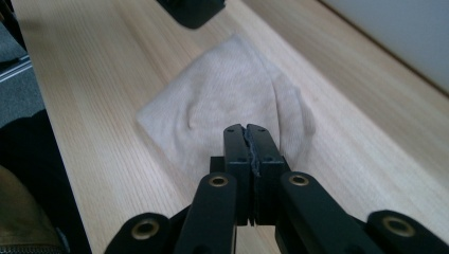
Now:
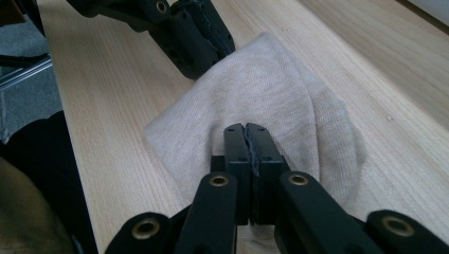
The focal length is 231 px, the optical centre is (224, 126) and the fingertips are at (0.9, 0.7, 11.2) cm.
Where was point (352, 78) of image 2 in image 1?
[288, 68]
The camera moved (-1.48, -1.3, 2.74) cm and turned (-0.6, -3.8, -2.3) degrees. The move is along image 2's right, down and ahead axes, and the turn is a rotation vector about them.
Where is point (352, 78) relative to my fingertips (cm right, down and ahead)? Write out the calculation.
In image 1: (288, 68)
Lens distortion: small
With the camera's turn undone = (288, 68) rotated by (0.6, 3.8, 2.3) degrees = (307, 67)
Shift in x = 307 − 352 = -45 px
Pixels from centre = 307 − 224 = 83 px
Depth = (focal length × move right − pixels from centre × move ahead) ÷ shift = (231 × (-1.48) − 83 × 2.74) ÷ (-45) = (-341.88 − 227.42) ÷ (-45) = -569.3 ÷ (-45) = 12.7 cm
Right of the camera = (x − centre x) × depth ÷ focal length = (352 − 224) × 12.7 ÷ 231 = 7.0 cm
Down from the camera = (y − centre y) × depth ÷ focal length = (78 − 126) × 12.7 ÷ 231 = -2.6 cm
From the fingertips = (right, down, depth) − fingertips = (7.0, -2.6, 12.7) − (0.9, 0.7, 11.2) = (6.1, -3.3, 1.5) cm
Would the fingertips close on that exact spot? no
